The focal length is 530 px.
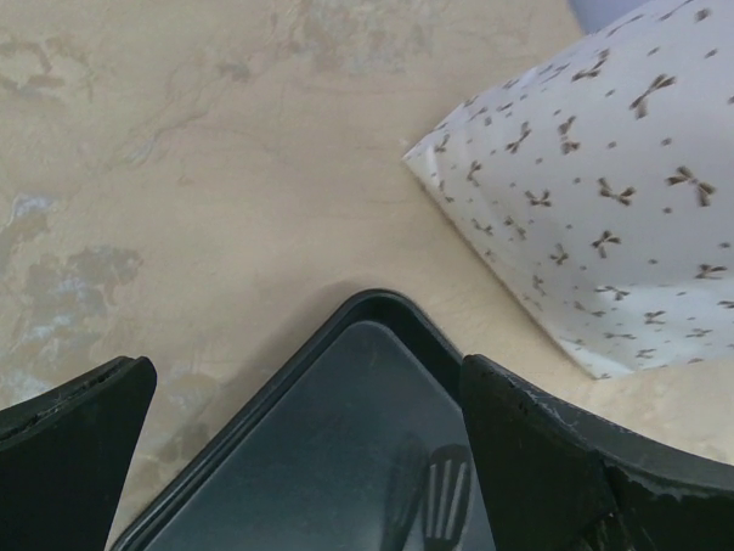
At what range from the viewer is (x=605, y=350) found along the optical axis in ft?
1.213

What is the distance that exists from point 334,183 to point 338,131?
4.2cm

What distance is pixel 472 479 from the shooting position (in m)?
0.319

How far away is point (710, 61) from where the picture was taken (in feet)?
0.639

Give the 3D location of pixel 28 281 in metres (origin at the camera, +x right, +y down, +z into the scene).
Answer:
(-0.177, 0.003, 0.260)

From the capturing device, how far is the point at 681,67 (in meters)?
0.205

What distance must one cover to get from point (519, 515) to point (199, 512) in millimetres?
215

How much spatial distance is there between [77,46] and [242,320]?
0.196 metres

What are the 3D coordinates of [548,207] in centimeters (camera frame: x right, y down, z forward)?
(9.4, -3.6, 28.1)

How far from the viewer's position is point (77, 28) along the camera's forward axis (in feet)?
1.017

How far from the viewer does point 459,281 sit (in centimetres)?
39.5

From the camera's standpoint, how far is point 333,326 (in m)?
0.314

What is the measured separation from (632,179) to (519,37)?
35.0 centimetres

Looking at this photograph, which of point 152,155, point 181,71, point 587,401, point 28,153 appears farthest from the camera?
point 587,401

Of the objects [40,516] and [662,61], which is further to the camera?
[662,61]

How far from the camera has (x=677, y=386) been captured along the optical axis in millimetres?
479

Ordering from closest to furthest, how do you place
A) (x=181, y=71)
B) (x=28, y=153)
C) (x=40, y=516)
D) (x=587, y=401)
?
1. (x=40, y=516)
2. (x=28, y=153)
3. (x=181, y=71)
4. (x=587, y=401)

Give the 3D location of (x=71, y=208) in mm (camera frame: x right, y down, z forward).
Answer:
(-165, -37, 280)

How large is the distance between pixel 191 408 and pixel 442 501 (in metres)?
0.160

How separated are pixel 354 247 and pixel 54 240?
0.603ft

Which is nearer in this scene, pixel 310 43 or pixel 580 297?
pixel 580 297

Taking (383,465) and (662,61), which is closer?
(662,61)

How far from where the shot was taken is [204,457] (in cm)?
26.6
